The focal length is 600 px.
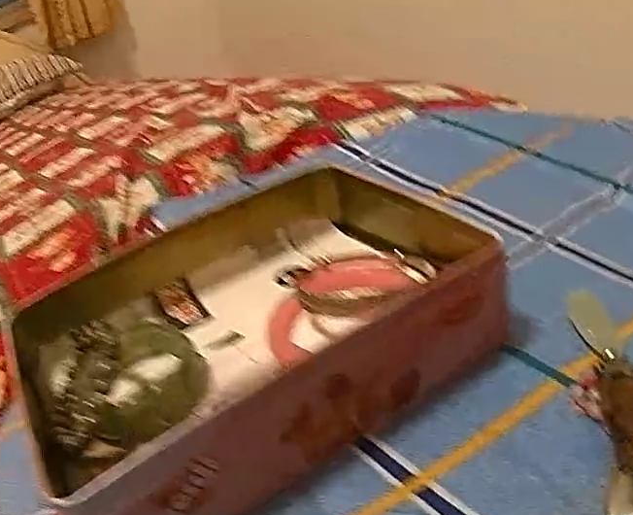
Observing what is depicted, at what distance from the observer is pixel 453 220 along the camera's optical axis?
0.261m

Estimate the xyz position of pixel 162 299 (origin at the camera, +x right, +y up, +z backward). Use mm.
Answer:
(-85, -20, -323)

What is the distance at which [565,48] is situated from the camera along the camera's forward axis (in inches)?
52.63

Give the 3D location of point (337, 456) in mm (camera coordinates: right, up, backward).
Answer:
(7, -74, -215)

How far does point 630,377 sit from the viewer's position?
7.36 inches

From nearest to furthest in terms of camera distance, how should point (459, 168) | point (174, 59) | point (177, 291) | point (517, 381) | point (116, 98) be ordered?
point (517, 381) → point (177, 291) → point (459, 168) → point (116, 98) → point (174, 59)

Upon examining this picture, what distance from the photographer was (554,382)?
0.221 meters

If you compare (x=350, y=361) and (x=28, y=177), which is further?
(x=28, y=177)

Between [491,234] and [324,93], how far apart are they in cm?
46.8

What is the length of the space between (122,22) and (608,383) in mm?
2463

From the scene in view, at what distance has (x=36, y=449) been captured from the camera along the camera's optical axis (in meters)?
0.188

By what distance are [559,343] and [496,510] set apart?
92 millimetres

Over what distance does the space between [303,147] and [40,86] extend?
1577 mm

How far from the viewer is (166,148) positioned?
612mm

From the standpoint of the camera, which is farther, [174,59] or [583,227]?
[174,59]

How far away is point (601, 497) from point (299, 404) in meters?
0.108

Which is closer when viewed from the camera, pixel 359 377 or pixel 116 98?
pixel 359 377

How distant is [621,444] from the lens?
0.173 m

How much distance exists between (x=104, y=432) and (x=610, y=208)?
0.963 ft

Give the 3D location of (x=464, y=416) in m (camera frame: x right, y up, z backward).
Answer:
(0.056, -0.061, -0.218)

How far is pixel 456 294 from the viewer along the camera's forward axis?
224mm

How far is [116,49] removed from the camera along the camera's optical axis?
225.3 cm

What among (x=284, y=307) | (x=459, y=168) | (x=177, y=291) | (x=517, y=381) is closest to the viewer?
(x=517, y=381)
